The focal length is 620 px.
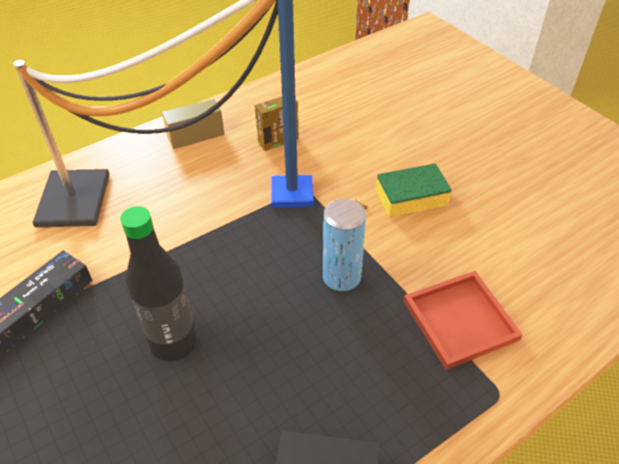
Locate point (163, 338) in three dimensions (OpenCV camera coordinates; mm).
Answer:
(-172, 127, 748)

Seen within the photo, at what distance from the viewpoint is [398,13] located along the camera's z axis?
2409 millimetres

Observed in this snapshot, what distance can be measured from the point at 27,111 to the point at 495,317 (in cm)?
231.5

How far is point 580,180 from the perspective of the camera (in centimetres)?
100.6

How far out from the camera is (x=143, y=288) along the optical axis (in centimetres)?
68.0

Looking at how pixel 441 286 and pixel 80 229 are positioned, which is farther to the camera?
pixel 80 229

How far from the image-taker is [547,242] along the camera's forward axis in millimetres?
917

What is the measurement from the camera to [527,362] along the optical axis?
781 mm

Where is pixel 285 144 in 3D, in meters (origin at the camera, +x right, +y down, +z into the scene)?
(-0.034, -0.126, 0.902)

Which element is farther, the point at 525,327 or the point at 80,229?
the point at 80,229

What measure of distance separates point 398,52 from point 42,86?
710 millimetres

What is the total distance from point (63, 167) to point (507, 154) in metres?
0.707

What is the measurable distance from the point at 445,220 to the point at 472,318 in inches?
7.19

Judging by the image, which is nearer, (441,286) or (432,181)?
(441,286)

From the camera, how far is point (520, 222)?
943 mm

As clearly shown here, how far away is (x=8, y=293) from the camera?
0.815 meters

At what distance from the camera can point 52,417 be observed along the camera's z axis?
738 millimetres

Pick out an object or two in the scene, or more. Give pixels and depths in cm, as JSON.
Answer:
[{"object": "sponge", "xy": [413, 189], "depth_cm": 94.3}, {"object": "bottle", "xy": [157, 289], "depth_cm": 68.2}, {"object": "can", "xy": [343, 244], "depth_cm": 77.9}, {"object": "block", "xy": [196, 130], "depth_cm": 105.4}]
